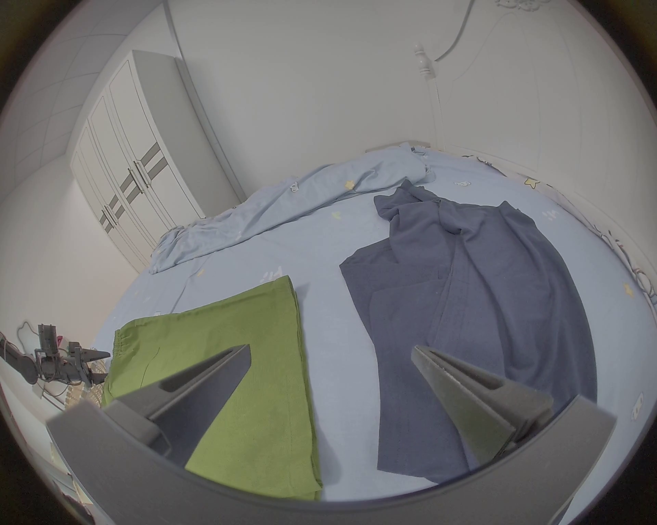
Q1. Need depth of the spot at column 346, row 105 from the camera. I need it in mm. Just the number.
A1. 1037

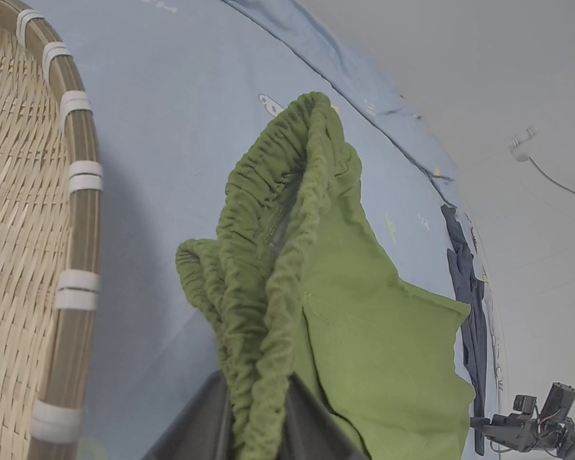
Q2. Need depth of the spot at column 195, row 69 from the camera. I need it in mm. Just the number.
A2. 223

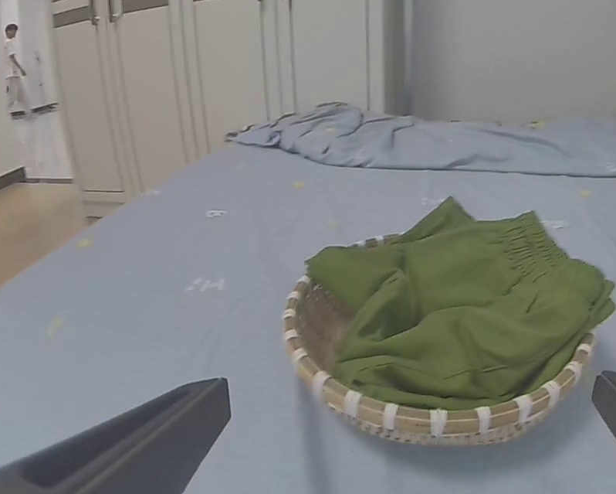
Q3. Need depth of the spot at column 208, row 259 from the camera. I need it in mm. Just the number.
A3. 614

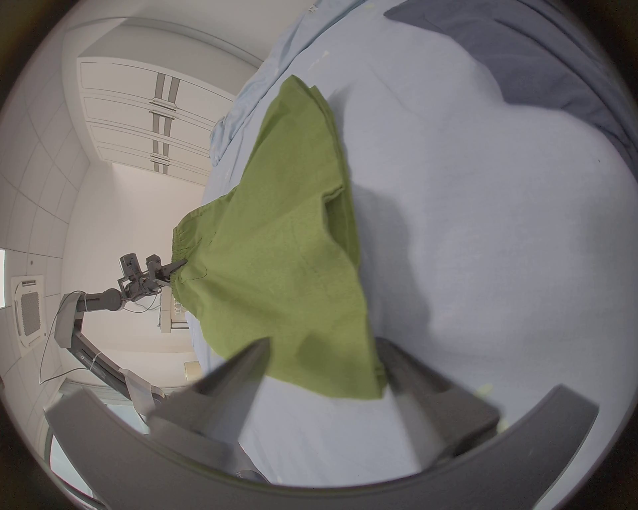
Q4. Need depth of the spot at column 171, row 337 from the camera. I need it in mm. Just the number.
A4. 2344

